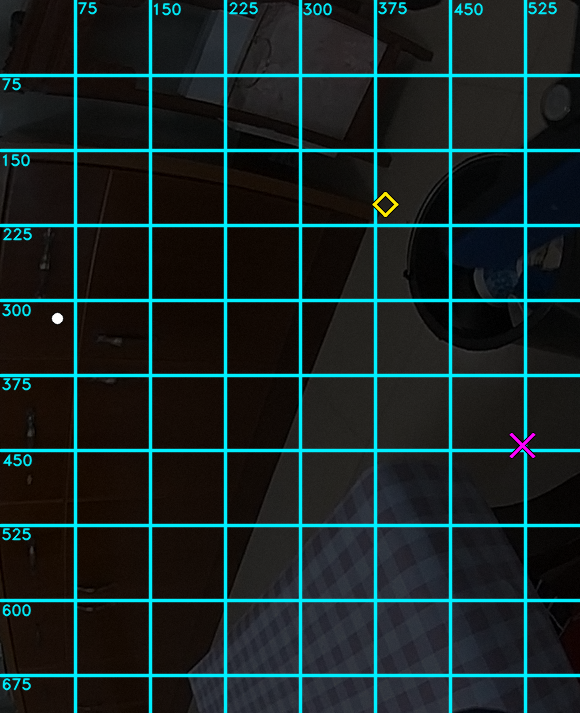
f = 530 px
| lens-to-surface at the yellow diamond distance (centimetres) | 109.3 |
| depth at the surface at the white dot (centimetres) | 94.1 |
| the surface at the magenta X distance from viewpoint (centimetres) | 74.6 |
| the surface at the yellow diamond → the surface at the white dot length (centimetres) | 69.8 |
